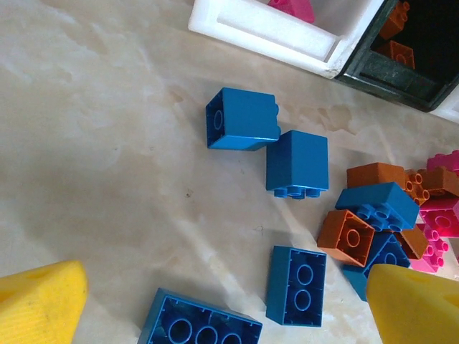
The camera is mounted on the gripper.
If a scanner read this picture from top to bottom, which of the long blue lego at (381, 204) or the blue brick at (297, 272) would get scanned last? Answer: the blue brick
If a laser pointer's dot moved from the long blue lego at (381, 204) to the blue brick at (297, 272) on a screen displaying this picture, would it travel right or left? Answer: left
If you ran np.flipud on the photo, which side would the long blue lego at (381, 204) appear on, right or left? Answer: right
